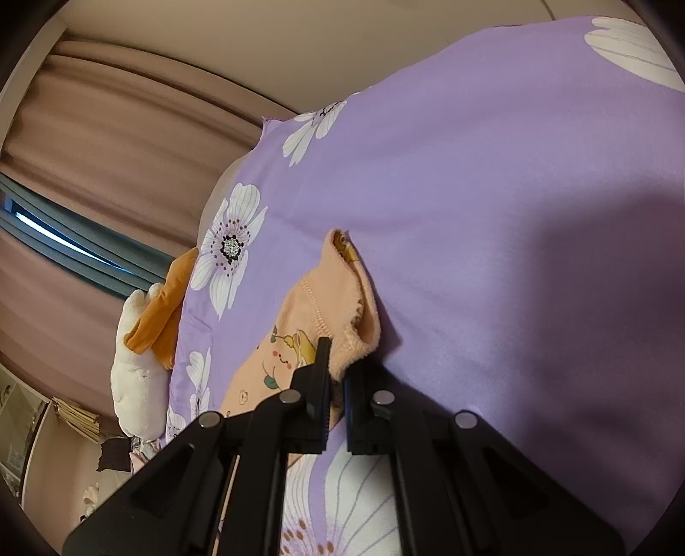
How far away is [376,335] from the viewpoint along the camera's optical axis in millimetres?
92

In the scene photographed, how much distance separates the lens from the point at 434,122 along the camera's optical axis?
0.358 ft

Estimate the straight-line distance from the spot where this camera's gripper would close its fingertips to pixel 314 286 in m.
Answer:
0.04

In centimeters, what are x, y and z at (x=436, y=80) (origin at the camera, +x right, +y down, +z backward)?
(5.6, -11.9, -11.6)

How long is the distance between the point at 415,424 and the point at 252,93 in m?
1.45

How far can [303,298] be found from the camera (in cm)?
13.8

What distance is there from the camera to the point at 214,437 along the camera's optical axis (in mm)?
55

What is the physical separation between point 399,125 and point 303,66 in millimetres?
911

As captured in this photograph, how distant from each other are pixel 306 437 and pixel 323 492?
1.99 inches

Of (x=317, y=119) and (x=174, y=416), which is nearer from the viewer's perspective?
(x=317, y=119)

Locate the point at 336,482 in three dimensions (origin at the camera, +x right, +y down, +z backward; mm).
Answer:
(-3, 81, -81)

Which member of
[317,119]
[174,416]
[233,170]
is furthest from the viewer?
[233,170]

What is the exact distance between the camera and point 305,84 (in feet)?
2.74

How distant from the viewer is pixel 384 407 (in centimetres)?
6.9

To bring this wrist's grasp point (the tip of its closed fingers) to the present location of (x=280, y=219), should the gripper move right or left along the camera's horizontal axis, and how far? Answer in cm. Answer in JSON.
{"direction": "left", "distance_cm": 6.9}

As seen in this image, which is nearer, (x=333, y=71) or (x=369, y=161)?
(x=369, y=161)

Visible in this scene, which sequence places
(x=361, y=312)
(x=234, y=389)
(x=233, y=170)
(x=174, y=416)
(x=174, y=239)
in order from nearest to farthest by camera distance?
(x=361, y=312) < (x=234, y=389) < (x=174, y=416) < (x=233, y=170) < (x=174, y=239)

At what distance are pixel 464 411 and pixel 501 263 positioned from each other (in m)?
0.04

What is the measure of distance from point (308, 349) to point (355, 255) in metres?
0.05

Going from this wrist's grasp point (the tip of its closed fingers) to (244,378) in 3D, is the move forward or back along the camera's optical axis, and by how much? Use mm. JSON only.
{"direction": "forward", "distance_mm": 55}

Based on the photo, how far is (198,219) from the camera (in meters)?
1.12

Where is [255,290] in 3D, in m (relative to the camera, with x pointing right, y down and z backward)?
(-0.095, 0.012, -0.274)

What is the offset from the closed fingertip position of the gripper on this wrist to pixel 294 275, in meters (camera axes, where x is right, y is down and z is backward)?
(-0.036, -0.040, -0.058)

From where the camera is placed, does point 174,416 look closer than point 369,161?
No

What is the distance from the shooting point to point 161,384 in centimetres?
52.7

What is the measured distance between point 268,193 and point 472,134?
1.221ft

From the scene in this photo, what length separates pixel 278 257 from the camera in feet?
0.78
